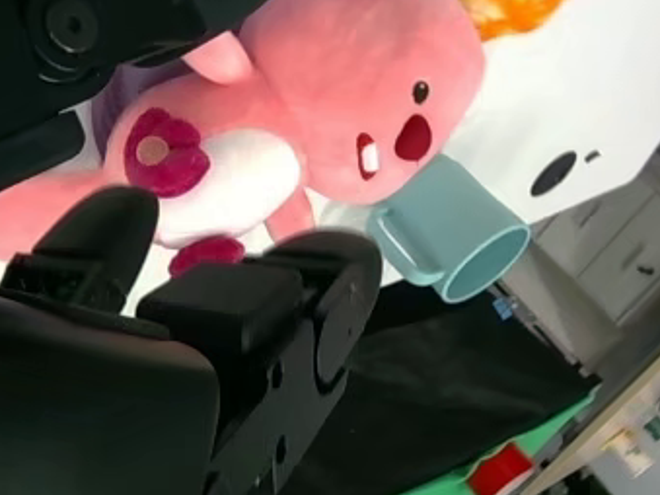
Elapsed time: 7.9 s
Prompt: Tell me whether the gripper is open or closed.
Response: The gripper is open.

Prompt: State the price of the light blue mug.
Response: The photo can't show what the mug cost, so I can't tell.

Prompt: Tell me the distance from the viewpoint to the spot at pixel [429, 363]. No need to be exact. Spell it out.
Response: One hundred twelve centimetres.

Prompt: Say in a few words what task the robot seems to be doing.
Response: Reaching for a pink plush toy

Prompt: Based on this photo, what's the distance between the spot at pixel [653, 234] and the spot at pixel [444, 332]? No need to be exact. Spell it out.
Response: One hundred seventeen centimetres.

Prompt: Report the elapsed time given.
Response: The elapsed time is 7.9 s.

Prompt: Depth check: which is nearer the camera, the spot at pixel [550, 41] or the doll at pixel [331, 84]?
Response: The doll at pixel [331, 84].

Prompt: Straight-line distance, the spot at pixel [614, 404] to the doll at pixel [331, 84]? No need to be exact. Spell it out.
Response: Two hundred eighteen centimetres.

